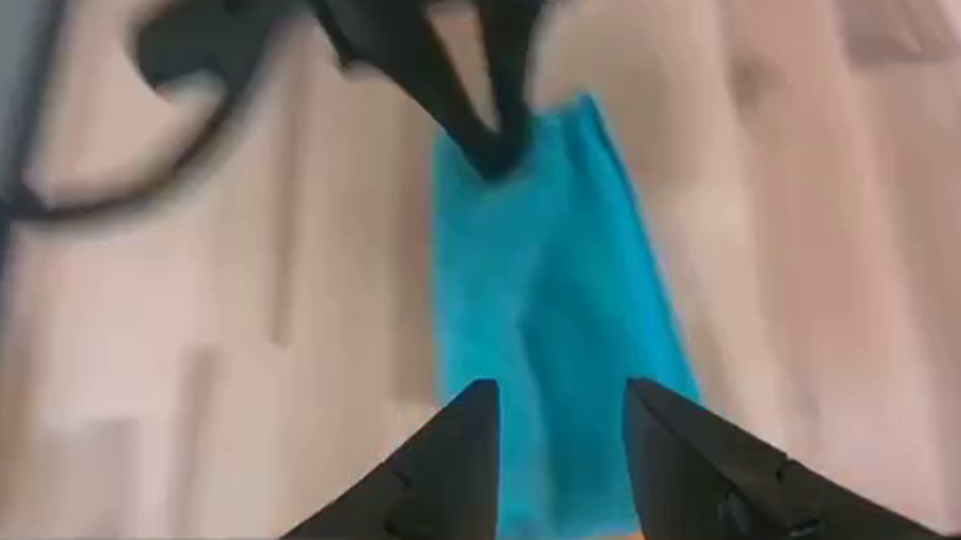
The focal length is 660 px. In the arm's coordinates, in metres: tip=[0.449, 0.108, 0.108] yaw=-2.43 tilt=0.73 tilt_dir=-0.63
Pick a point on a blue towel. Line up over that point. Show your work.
Blue towel: pixel (557, 324)
Spot straight below the gripper: (596, 461)
Error right in the picture ≈ -0.012 m
Error up in the picture ≈ 0.047 m
Picture right, in the arm's axes = (cos(yaw), sin(yaw)) = (cos(-2.43), sin(-2.43)) = (-0.757, -0.653)
Picture up, in the arm's axes = (-sin(yaw), cos(yaw)) = (0.653, -0.757)
Move = error right × picture right + error up × picture up = -0.012 × (-0.757, -0.653) + 0.047 × (0.653, -0.757) = (0.040, -0.028) m
New position = tip + move = (0.449, 0.108) + (0.040, -0.028) = (0.489, 0.080) m
Length of the move = √(0.040² + (-0.028)²) = 0.049 m
Lined up to begin with (within 0.02 m)? 0.049 ≥ 0.02, so no
